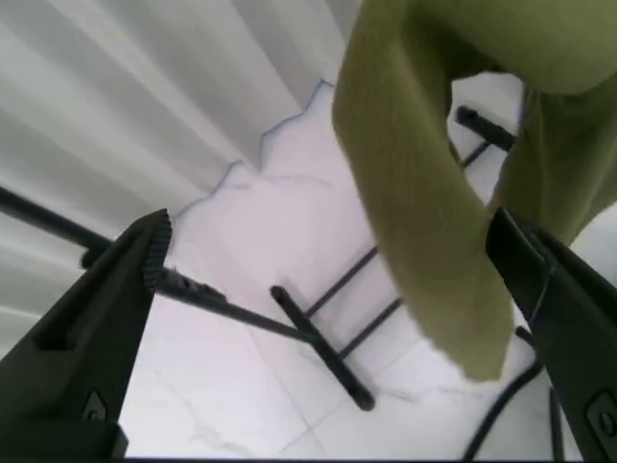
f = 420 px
- What distance separates the point at (381, 317) from the camera? I need it in millimetres.
- 1062 millimetres or so.
- Is the point at (41, 197) less than 400 millimetres away from where the picture was taken?
- No
- So how far away from us is the point at (220, 437) in this picture? I need it in millimetres.
- Estimated at 1098 millimetres.
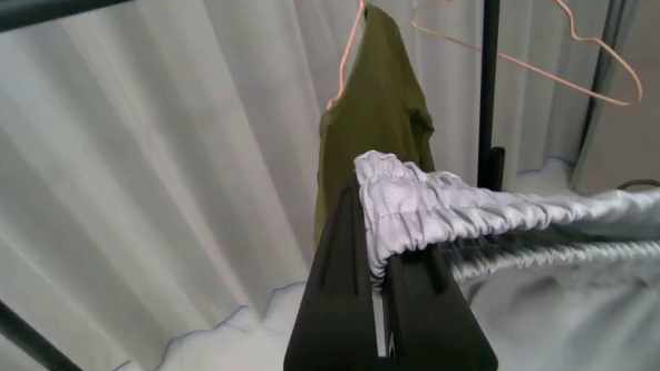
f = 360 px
- What distance separates the point at (3, 81) from the camera? I need it in millimetres.
- 810 millimetres or so.
- Is the point at (215, 120) less than 2000 millimetres away from where the picture was taken?
- Yes
- So how far away from us is the point at (220, 280) in this picture? I need it in millimetres.
- Estimated at 1295 millimetres.
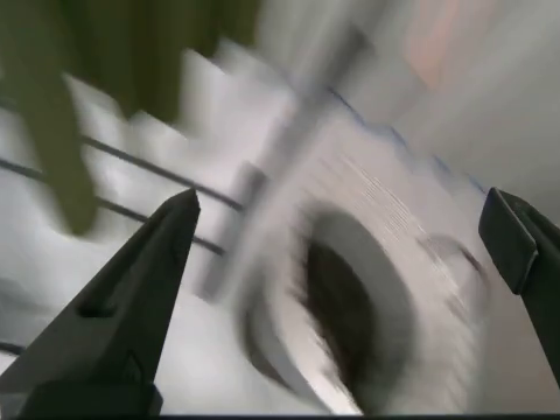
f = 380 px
- What distance separates the point at (553, 112) from the camera? I need it in millimetres.
- 1009 millimetres or so.
- Is the point at (446, 88) less than 900 millimetres away from where the picture was taken?
- No
- So how far away from us is the point at (207, 172) in this picture? I need it in millimetres.
- Estimated at 1118 millimetres.
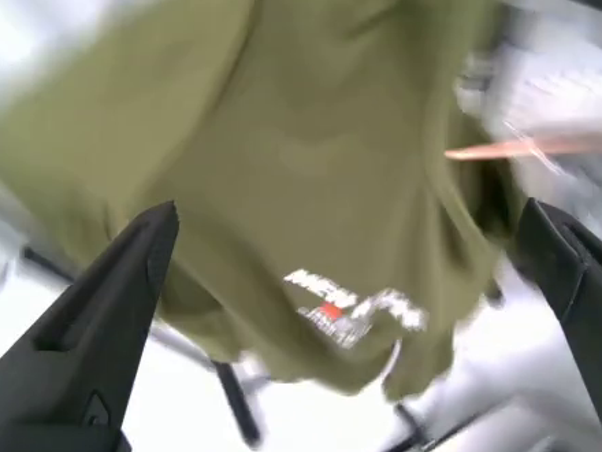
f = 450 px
- What distance separates the point at (504, 300) from the camera? I need it in millimetres.
- 1149 millimetres or so.
- Is the point at (375, 444) less than 470 millimetres away from where the picture was taken?
- No
- So how far away from us is the point at (255, 410) in this picture? I need it in millimetres.
- Estimated at 1136 millimetres.
